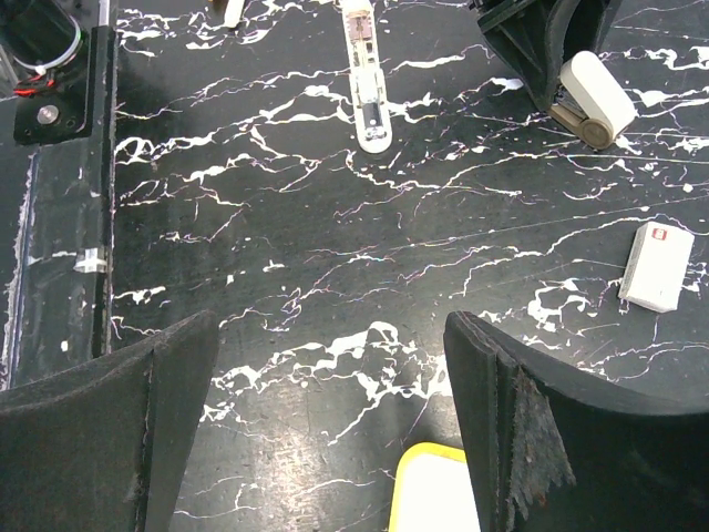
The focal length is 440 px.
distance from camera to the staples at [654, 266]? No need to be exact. 29 cm
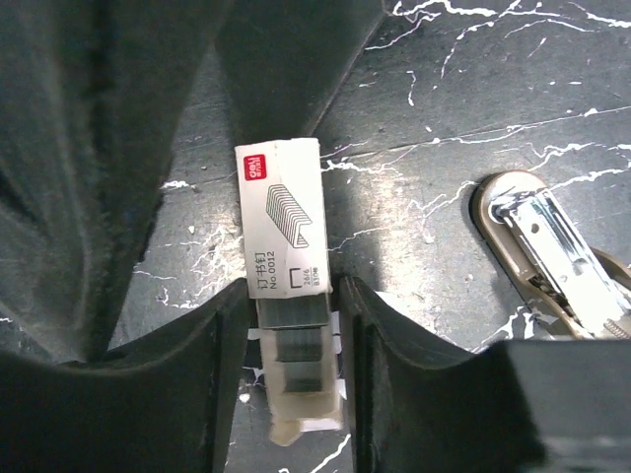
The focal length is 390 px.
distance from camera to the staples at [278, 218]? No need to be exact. 13 cm
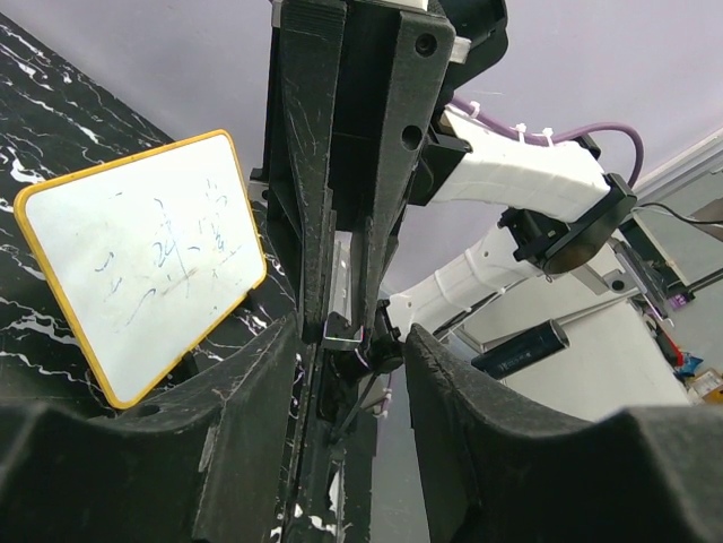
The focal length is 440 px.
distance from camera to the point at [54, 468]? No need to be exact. 4 cm
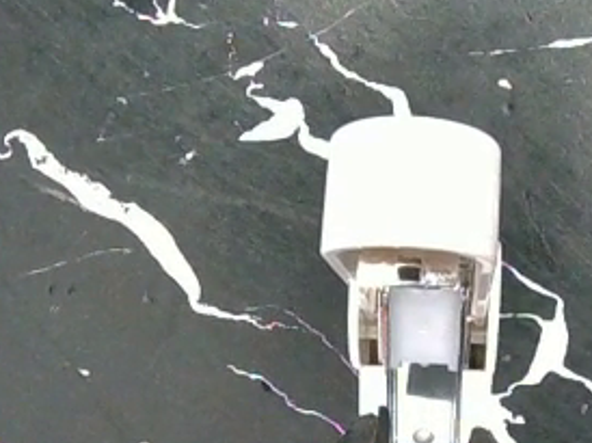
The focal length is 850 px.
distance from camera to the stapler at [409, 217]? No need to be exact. 10 cm
